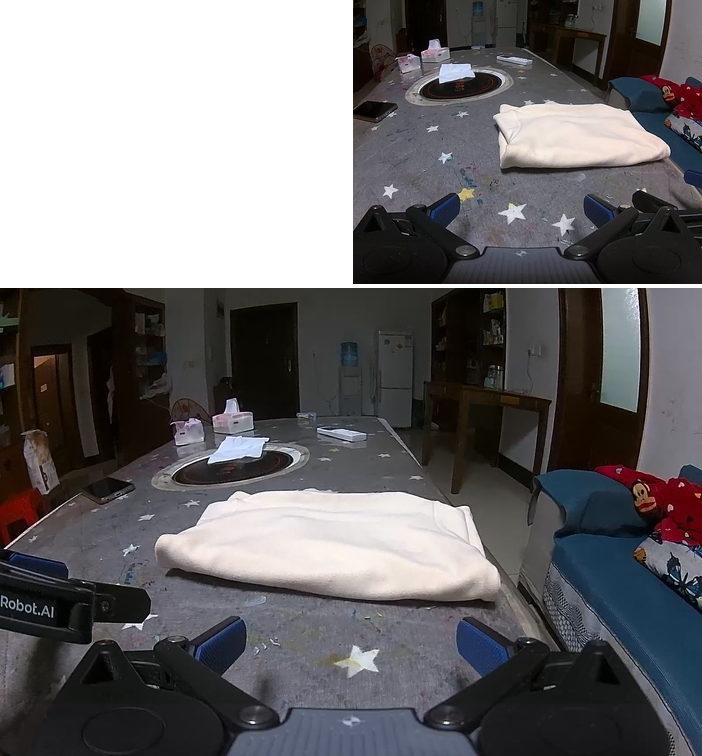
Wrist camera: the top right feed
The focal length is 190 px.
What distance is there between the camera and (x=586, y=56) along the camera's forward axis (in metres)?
2.660

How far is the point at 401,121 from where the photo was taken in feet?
1.106

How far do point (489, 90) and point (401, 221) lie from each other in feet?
1.434

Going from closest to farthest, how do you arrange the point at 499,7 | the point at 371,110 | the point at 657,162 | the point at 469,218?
the point at 469,218 < the point at 657,162 < the point at 371,110 < the point at 499,7

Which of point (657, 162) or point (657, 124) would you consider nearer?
point (657, 162)

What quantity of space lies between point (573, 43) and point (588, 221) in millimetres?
3261

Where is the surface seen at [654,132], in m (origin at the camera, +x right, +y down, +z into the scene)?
(0.768, -0.066, 0.989)

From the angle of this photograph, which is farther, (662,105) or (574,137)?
(662,105)

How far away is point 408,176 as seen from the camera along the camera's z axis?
222 mm

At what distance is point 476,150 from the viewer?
0.909 feet

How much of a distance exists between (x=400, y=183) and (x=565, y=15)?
3669 mm

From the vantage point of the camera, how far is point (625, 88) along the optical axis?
3.637ft

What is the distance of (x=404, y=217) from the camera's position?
8.0 cm

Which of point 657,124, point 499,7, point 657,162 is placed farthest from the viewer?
point 499,7

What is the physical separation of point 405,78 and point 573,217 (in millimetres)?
719

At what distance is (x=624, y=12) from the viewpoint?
180.5cm

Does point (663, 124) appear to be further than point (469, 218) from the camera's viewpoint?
Yes

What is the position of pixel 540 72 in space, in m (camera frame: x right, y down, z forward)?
(0.044, -0.235, 0.623)

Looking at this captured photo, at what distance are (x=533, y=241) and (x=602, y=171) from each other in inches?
5.69

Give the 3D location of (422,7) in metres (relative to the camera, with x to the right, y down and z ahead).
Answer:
(-2.461, -3.245, 3.254)

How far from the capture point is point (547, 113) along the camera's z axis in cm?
33.6

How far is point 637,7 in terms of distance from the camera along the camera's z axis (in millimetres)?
1699

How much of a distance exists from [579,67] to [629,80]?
194.5cm
